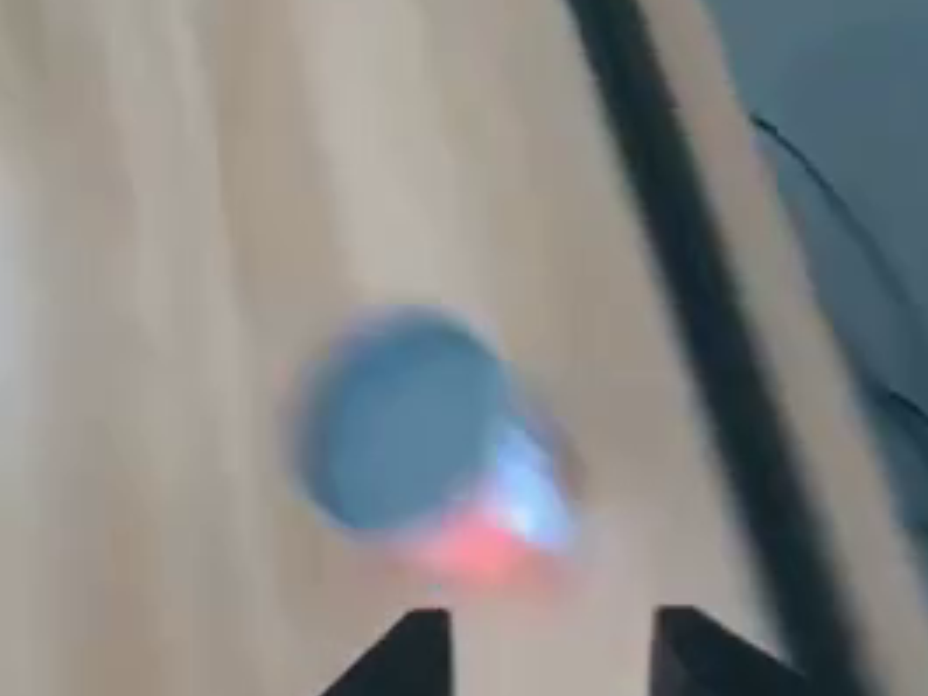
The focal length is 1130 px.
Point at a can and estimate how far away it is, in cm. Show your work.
Location: (428, 456)
Edges: (329, 353), (542, 565)
Apparent span = √((542 − 329)² + (565 − 353)²) = 301 px
True span ≈ 8.7 cm
Distance from the camera = focal length × true span / apparent span = 1130 × 8.7 / 301 = 32.7 cm
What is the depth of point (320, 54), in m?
0.433
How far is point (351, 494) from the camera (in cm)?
30.5
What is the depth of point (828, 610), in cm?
28.7
